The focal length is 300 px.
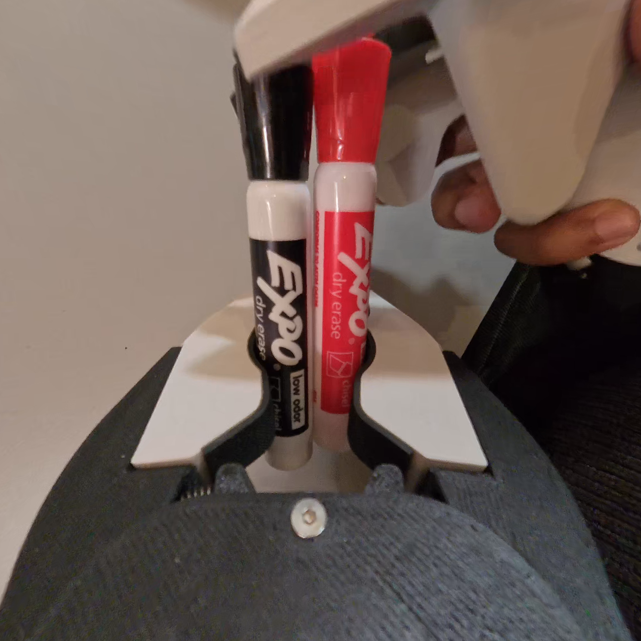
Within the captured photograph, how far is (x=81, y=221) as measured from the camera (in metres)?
0.174

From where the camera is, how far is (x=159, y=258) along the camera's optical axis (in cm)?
17.6

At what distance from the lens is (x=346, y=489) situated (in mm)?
174

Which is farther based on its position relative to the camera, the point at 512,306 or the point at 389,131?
the point at 512,306

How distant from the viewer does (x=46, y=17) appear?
18.0cm

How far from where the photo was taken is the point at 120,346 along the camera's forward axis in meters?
0.171

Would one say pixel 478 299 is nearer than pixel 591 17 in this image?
No

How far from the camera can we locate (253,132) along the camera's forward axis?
67 millimetres

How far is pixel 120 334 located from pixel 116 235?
0.059 metres

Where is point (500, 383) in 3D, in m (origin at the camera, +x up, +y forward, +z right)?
(-0.051, 0.252, 0.148)

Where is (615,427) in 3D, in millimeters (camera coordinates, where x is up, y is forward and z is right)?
(-59, 174, 164)

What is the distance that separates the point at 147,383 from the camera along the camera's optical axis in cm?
8.0

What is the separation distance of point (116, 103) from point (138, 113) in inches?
0.58

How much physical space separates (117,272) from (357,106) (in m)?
0.167

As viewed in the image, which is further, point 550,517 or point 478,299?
point 478,299

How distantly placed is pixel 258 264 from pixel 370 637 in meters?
0.073

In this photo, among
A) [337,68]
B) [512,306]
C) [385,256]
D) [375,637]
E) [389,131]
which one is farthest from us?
[512,306]

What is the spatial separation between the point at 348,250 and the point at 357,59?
1.63 inches

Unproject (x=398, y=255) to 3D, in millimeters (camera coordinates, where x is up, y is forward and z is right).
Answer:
(41, 185, 48)

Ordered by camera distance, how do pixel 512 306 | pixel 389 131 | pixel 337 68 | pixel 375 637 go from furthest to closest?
pixel 512 306, pixel 389 131, pixel 337 68, pixel 375 637

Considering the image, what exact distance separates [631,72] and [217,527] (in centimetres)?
13.6

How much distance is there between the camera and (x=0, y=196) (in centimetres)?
17.1

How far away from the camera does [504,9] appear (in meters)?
0.045
